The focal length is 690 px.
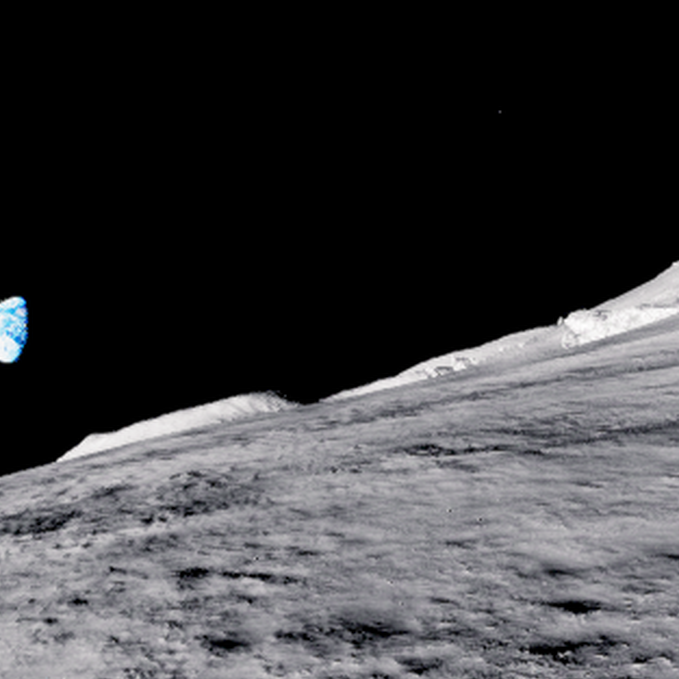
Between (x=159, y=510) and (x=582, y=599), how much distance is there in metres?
14.6

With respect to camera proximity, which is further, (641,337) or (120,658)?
(641,337)

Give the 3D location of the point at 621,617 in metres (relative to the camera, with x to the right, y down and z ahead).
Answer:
(3.05, 2.92, 7.72)

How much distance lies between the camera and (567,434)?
63.2 ft

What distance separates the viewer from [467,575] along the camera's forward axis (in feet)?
32.5

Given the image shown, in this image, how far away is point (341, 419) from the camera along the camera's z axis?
3887cm

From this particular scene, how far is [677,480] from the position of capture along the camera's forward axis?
1259 cm

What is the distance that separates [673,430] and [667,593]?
10.1 meters

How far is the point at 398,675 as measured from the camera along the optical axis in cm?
743

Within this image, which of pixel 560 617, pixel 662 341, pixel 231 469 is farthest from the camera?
pixel 662 341

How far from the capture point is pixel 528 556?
10.2 m

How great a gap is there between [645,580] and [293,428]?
106 ft

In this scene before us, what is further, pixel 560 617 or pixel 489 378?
pixel 489 378

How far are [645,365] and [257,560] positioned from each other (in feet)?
81.7

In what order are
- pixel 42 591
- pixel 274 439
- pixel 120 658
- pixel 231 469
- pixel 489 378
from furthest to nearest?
pixel 489 378, pixel 274 439, pixel 231 469, pixel 42 591, pixel 120 658

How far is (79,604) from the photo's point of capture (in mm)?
12478

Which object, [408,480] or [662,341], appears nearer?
[408,480]

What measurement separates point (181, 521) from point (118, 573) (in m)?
4.08

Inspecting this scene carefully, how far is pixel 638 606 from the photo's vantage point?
25.9 ft

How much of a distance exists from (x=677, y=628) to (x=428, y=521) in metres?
6.14

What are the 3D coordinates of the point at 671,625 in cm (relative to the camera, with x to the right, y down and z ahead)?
(340, 286, 729)

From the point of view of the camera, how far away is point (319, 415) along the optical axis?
47.4 m

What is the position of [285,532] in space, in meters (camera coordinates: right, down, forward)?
(-1.00, 3.71, 14.49)
